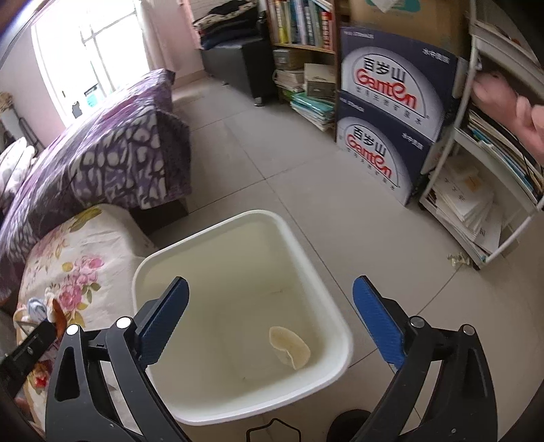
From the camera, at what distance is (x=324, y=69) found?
652 millimetres

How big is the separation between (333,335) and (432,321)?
0.38 m

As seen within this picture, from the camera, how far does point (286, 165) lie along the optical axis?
72.2cm

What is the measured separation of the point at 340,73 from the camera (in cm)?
53.2

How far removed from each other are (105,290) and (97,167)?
32.2cm

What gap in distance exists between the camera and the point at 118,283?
9.28 inches

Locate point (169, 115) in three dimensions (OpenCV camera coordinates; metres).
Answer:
(-0.259, -0.270, 0.435)

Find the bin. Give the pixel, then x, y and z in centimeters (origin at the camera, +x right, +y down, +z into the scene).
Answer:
[237,217], at (-4.4, -0.6, 26.7)

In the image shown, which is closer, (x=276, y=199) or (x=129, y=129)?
(x=129, y=129)

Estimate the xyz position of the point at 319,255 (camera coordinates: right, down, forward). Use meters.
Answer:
(0.118, 0.083, 0.511)

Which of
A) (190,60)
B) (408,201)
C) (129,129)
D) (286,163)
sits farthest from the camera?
(190,60)

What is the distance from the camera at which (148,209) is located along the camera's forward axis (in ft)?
1.80

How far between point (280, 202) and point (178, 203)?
0.31 m

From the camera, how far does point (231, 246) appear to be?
11.44 inches

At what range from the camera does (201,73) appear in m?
1.78

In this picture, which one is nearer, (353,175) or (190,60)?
(353,175)

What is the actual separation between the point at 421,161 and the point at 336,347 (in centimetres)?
48.4

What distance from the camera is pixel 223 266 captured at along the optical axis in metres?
0.31
